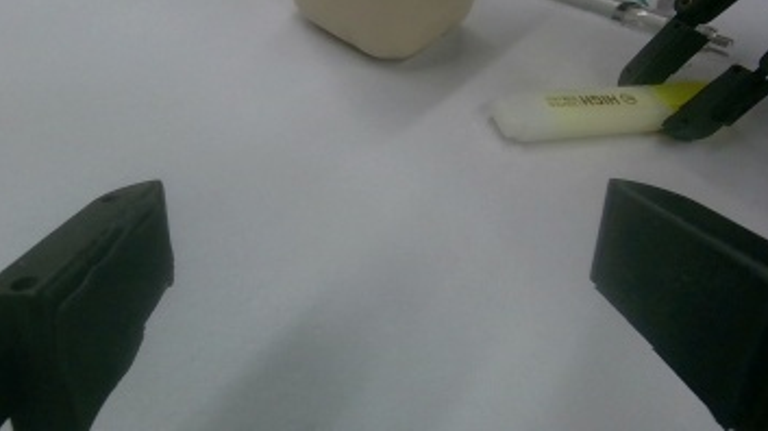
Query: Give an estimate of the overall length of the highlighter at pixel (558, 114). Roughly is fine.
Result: 0.09 metres
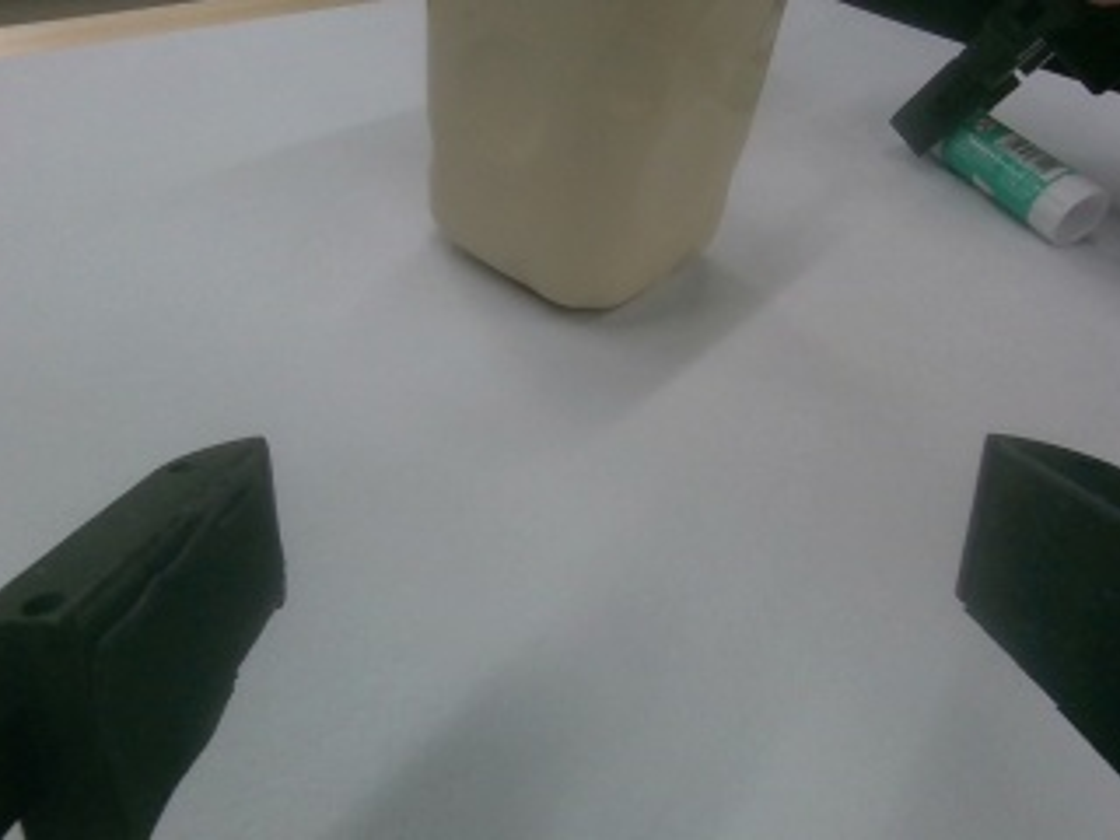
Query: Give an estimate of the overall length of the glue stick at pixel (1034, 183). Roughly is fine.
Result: 0.07 metres
